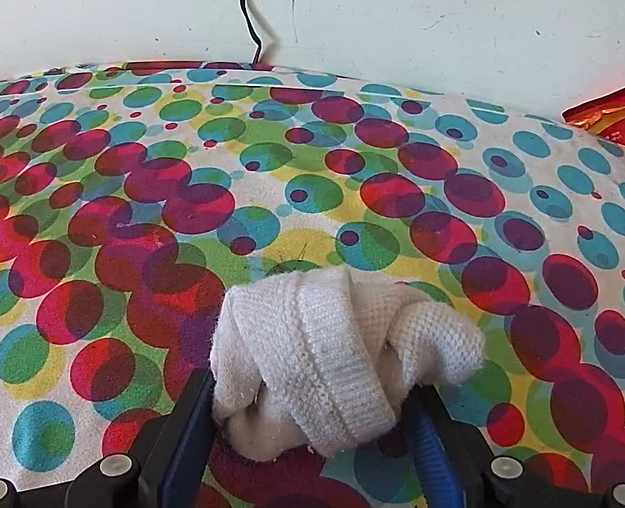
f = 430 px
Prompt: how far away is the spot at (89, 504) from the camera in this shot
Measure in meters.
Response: It's 0.060 m away.

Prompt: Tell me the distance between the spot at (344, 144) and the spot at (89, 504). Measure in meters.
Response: The distance is about 0.186 m.

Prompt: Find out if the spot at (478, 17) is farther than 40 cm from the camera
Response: No.

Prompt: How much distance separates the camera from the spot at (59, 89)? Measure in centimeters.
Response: That's 25.4 cm.

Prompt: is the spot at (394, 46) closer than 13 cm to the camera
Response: No.

